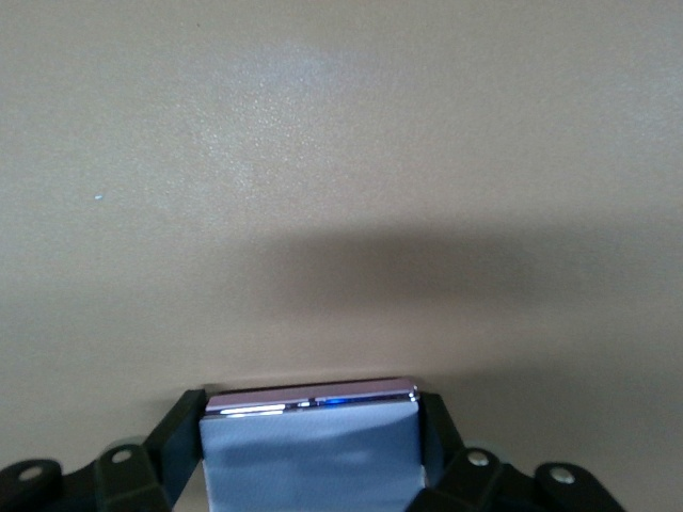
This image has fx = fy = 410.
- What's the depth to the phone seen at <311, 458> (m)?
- Approximately 0.134 metres.
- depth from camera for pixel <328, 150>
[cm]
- Approximately 14.2 centimetres.
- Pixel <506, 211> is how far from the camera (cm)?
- Approximately 14.1 centimetres.
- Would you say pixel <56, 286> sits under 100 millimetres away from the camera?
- No.
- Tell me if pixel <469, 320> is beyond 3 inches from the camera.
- Yes.
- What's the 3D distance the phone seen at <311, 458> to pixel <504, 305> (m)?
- Approximately 0.083 metres.
